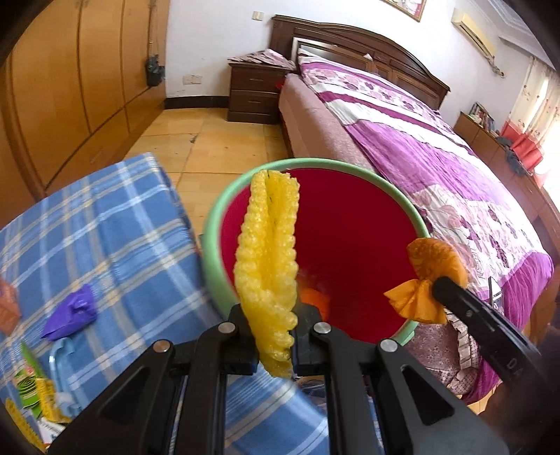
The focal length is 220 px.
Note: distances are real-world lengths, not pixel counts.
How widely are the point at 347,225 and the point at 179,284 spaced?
247mm

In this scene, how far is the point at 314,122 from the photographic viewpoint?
81.4 cm

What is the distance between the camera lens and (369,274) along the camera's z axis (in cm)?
30.0

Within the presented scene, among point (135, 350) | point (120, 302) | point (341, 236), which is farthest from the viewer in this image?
point (341, 236)

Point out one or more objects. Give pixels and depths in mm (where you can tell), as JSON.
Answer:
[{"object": "orange mesh wad", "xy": [436, 259]}, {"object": "yellow foam net", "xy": [268, 259]}, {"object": "blue plaid bench", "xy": [116, 224], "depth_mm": 192}, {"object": "trash bin", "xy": [224, 210], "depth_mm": 198}, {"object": "purple scrap", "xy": [72, 312]}]

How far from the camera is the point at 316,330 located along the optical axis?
7.6 cm

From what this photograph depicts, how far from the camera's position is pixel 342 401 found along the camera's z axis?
4.2 cm

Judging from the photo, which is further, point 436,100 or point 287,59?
point 436,100

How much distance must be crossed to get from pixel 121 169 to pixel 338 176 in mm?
316

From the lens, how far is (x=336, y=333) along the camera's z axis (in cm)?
7.4

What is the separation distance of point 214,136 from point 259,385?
5.138 feet

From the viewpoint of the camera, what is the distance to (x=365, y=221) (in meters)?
0.29

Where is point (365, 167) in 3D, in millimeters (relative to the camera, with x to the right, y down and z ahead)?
(251, -184, 561)

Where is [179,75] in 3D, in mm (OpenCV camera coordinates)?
(-884, -1413, 1421)

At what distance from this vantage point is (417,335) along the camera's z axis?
0.30 metres

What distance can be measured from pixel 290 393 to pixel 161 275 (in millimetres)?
147

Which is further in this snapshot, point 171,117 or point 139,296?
point 171,117

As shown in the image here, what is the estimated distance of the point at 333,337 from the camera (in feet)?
0.23
